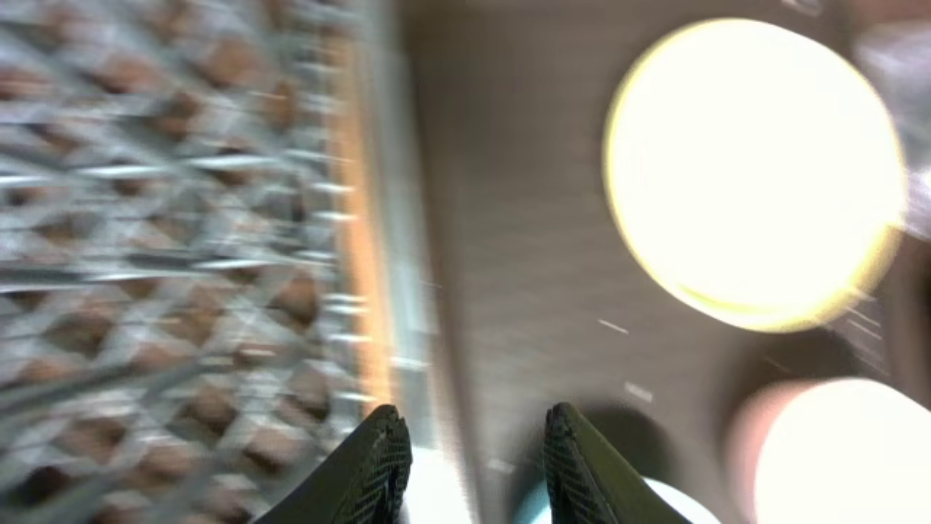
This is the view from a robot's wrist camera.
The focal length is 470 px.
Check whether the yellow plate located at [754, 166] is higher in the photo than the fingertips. yes
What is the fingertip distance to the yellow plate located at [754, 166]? 29.2 centimeters
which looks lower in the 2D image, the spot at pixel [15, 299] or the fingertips the fingertips
